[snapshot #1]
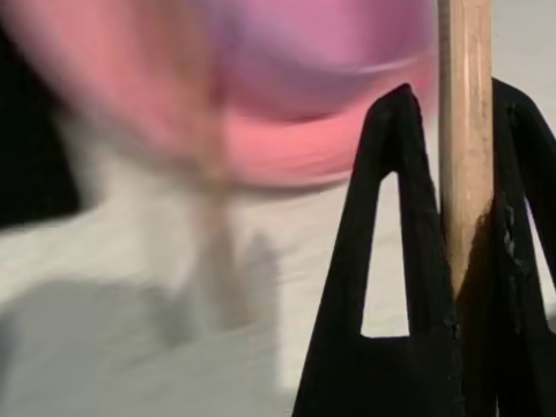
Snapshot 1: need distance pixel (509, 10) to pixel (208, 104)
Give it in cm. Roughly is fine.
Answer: ~23 centimeters
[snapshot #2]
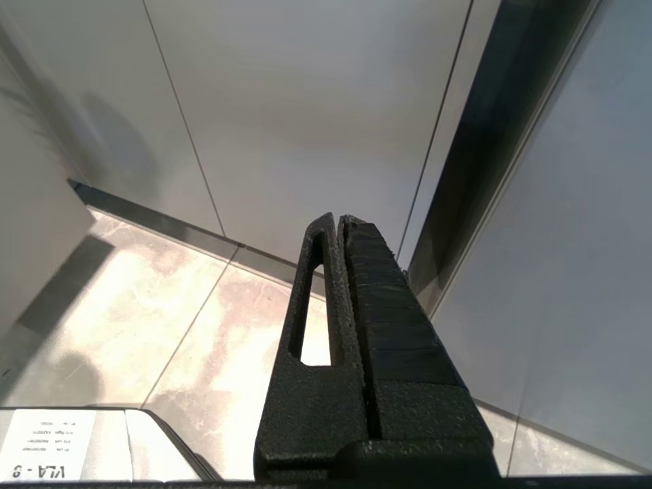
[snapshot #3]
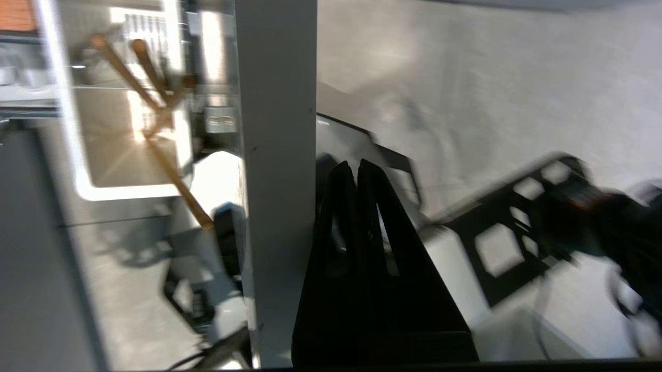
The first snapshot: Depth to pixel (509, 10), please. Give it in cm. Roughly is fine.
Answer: ~44 centimeters
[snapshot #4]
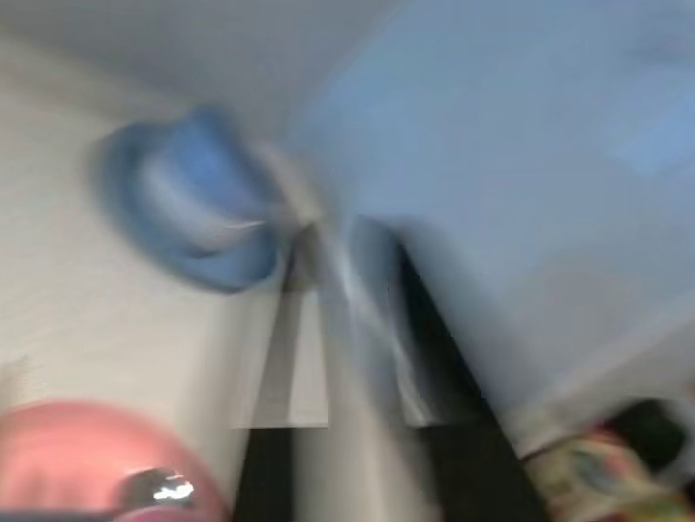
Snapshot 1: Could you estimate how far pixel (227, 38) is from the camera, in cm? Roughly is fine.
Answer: ~31 centimeters
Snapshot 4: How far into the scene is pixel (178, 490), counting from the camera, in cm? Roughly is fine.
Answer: ~35 centimeters
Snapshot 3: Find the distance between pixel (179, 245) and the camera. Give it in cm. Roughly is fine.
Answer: ~60 centimeters
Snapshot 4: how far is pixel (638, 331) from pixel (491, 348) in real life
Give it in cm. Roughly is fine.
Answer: ~11 centimeters
